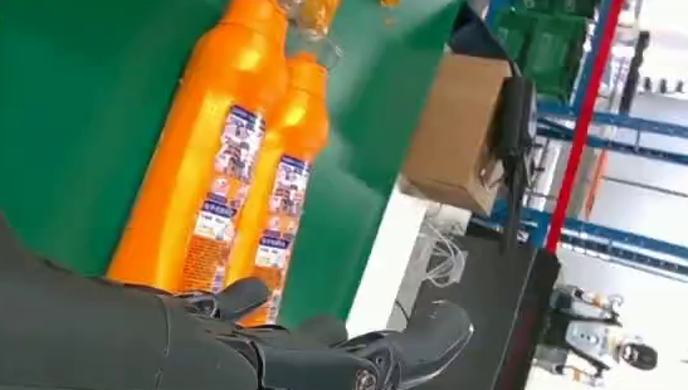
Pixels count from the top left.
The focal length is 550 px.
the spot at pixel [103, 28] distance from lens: 34.3 centimeters
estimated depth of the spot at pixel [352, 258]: 78.7 centimeters
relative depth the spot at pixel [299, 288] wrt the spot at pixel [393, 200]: -19.5 centimeters
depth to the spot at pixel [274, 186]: 45.7 centimeters
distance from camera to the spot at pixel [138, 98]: 38.2 centimeters
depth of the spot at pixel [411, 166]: 85.5 centimeters
